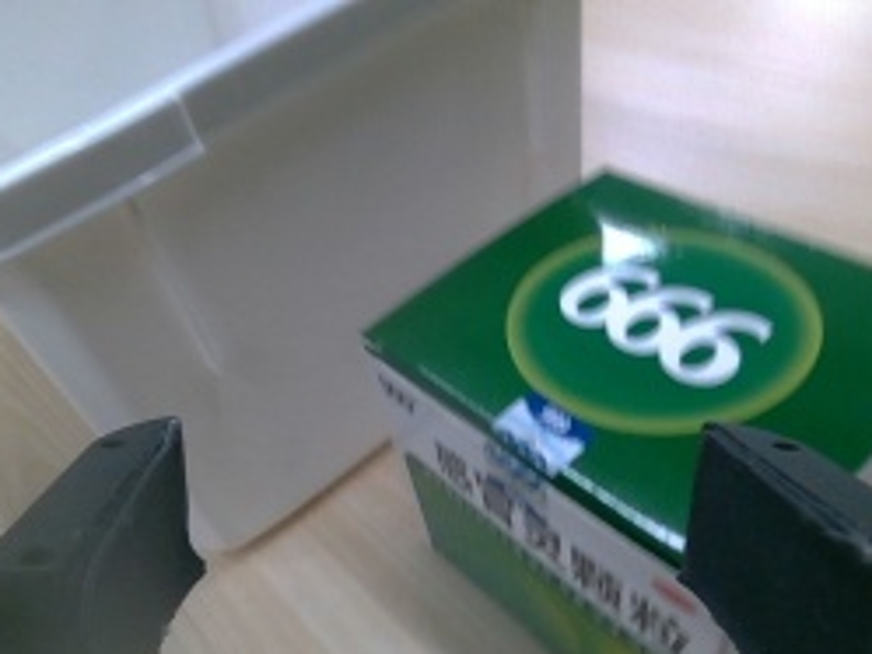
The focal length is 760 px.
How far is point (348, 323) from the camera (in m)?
0.193
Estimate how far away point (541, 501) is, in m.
0.132
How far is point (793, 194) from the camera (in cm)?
27.4
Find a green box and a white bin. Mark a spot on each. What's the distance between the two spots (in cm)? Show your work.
Green box: pixel (646, 320), depth ≈ 14.0 cm
White bin: pixel (197, 173), depth ≈ 14.4 cm
Offset in the image plane ≈ 8.8 cm
Depth offset = 14.4 − 14.0 = 0.4 cm
Straight-line distance = √(offset in the image plane² + depth offset²) = √(8.8² + 0.4²) = 8.8 cm
